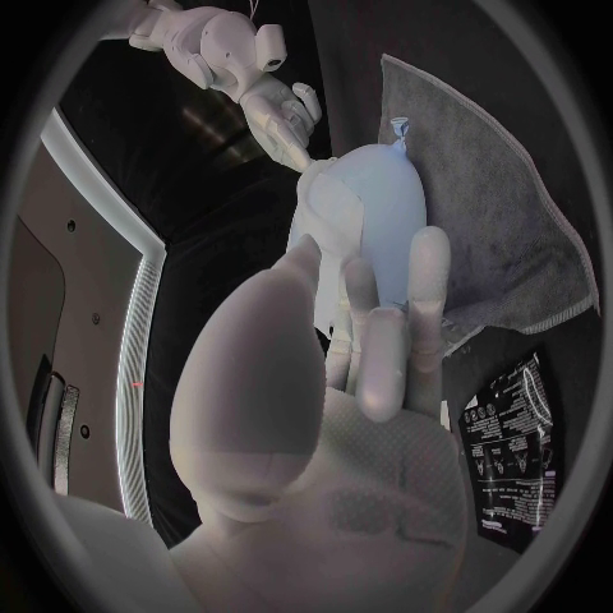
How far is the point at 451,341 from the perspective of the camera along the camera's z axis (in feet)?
0.56

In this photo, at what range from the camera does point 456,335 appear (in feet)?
0.52

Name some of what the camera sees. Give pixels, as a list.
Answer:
- balloon [373,192]
- packet [510,441]

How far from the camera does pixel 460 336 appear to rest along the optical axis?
0.15m
